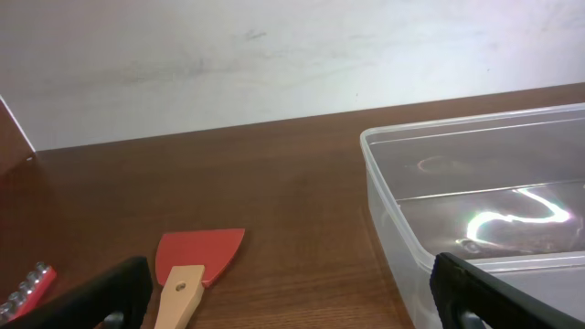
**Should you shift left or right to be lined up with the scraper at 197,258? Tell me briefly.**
Left, judging by the image.

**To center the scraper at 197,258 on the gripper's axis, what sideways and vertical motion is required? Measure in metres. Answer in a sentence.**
Shift 0.099m to the left and 0.148m down.

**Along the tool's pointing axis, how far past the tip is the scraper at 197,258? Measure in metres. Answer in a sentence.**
I'd say 0.161m.

